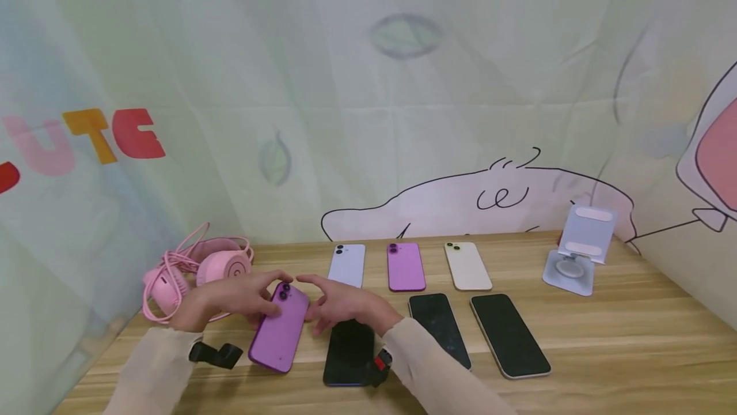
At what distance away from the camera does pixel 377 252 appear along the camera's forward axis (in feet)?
2.04

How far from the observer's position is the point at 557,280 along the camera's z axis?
1.765ft

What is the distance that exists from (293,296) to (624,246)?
2.303ft

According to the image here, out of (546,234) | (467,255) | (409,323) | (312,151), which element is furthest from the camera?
(546,234)

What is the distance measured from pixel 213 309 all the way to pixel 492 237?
0.57 m

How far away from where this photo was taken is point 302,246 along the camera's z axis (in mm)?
654

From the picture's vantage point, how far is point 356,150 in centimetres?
54.7

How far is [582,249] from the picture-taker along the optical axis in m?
0.51

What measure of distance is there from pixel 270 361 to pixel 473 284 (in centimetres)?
36.6

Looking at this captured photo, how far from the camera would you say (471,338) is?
436mm

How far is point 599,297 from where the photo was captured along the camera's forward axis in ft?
1.65

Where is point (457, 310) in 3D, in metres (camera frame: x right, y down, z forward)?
(0.133, 0.194, 0.482)

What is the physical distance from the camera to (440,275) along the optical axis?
1.836ft

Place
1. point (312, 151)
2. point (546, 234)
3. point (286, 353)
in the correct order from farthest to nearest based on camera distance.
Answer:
point (546, 234) > point (312, 151) > point (286, 353)

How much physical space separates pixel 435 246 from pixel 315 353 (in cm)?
33.8

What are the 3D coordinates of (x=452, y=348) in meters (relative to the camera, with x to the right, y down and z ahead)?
(0.114, 0.245, 0.443)

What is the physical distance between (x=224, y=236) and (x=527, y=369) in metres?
0.62

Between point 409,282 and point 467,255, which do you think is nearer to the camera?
point 409,282

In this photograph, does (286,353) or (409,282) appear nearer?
(286,353)

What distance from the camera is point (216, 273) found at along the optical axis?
46.7 centimetres

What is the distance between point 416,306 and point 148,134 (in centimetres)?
58.6

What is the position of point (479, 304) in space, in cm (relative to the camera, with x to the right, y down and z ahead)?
(17.3, 18.7, 49.2)

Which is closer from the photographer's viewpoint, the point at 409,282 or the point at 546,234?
the point at 409,282
